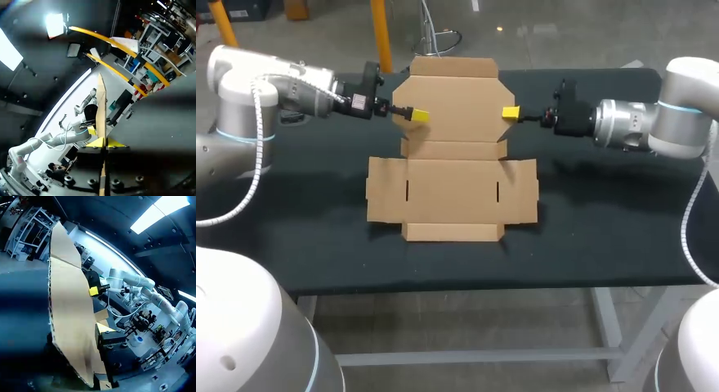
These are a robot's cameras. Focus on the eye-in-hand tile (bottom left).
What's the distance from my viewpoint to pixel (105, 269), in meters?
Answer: 4.728 meters from the camera.
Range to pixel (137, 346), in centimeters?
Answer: 231.8 centimeters, roughly.
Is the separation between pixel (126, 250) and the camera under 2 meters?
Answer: nope
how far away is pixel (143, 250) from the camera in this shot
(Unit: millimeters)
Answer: About 3086 millimeters.
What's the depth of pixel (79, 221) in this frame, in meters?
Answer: That's 3.479 meters.
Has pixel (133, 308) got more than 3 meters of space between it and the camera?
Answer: nope
